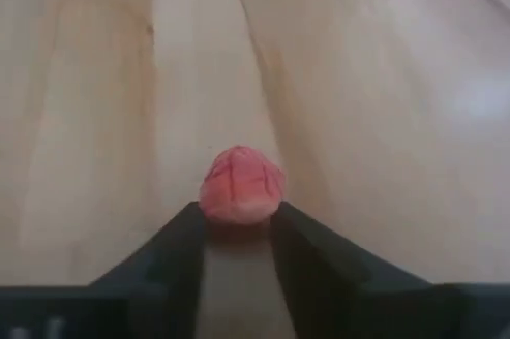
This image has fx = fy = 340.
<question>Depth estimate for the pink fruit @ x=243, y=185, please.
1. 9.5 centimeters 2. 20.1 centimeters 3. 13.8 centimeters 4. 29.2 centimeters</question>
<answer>1. 9.5 centimeters</answer>
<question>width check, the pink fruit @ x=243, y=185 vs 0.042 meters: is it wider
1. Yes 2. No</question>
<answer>2. No</answer>
